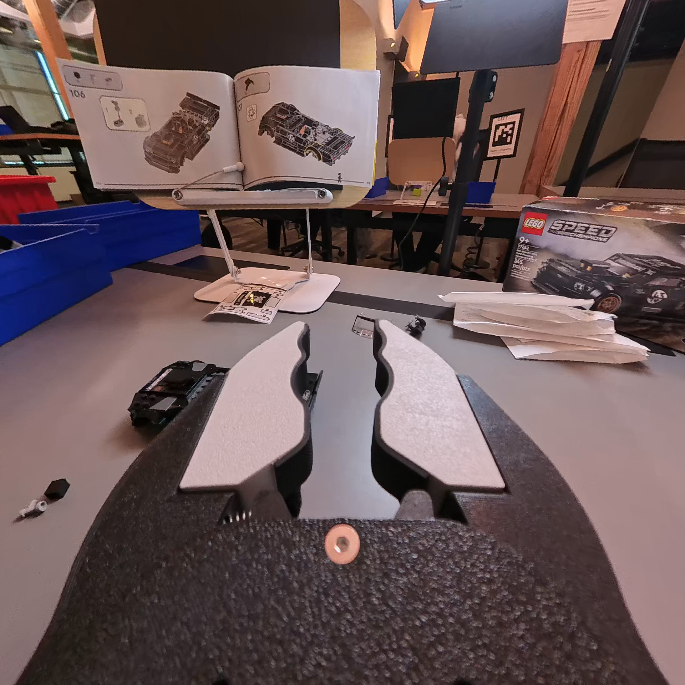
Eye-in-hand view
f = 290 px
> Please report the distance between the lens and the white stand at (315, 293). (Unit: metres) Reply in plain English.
Close to 0.495 meters.
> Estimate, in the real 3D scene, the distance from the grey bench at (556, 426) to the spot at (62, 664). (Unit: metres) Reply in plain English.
About 0.313 meters, straight-line.
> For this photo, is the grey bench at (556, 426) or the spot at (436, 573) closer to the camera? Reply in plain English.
Looks like the spot at (436, 573).
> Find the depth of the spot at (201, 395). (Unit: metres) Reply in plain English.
The camera is 0.086 meters from the spot at (201, 395).
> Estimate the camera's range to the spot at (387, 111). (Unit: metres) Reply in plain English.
The depth is 3.457 meters.
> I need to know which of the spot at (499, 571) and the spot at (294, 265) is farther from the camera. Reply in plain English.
It's the spot at (294, 265).
